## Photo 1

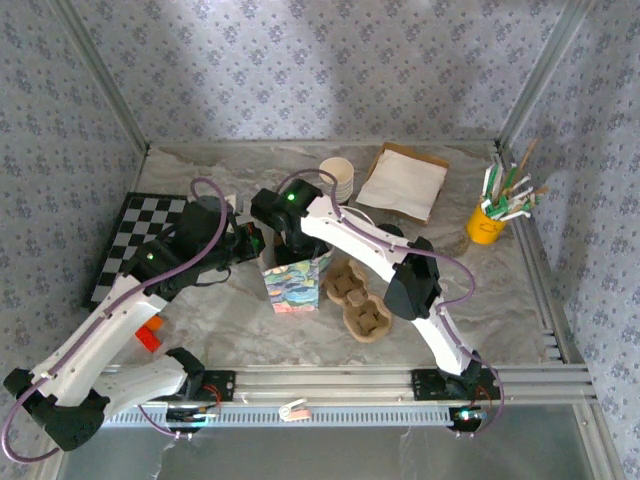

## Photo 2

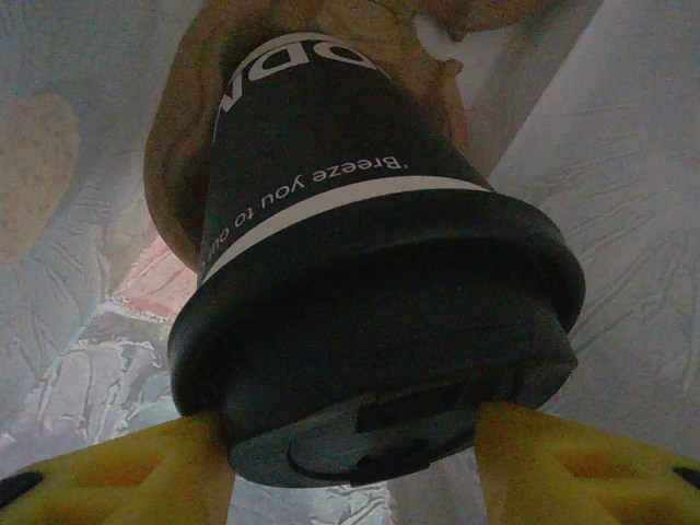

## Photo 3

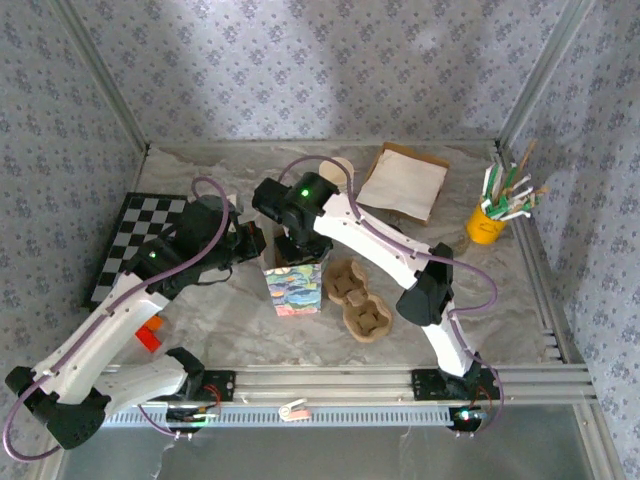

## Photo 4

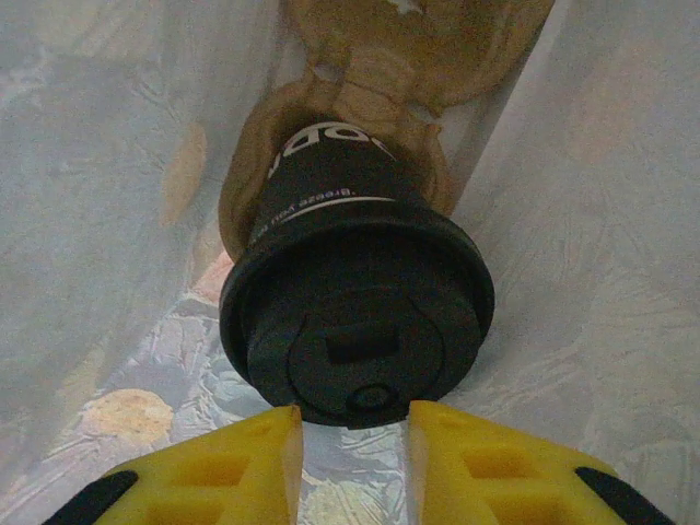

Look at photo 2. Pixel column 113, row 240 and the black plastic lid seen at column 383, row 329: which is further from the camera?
pixel column 113, row 240

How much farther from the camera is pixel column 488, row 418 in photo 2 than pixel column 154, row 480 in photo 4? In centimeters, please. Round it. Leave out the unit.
2

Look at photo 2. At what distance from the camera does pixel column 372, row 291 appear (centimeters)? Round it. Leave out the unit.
7

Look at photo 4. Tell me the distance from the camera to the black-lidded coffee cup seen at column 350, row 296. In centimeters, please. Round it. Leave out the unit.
10

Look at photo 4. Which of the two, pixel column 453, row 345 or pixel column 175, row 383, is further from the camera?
pixel column 175, row 383

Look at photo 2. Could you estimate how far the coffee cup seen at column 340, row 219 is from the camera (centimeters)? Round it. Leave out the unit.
7

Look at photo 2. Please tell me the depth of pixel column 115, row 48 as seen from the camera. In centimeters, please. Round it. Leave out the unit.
18

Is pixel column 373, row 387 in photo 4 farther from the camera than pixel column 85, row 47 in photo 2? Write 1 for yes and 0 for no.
0

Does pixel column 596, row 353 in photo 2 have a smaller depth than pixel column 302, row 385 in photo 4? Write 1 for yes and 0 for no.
0

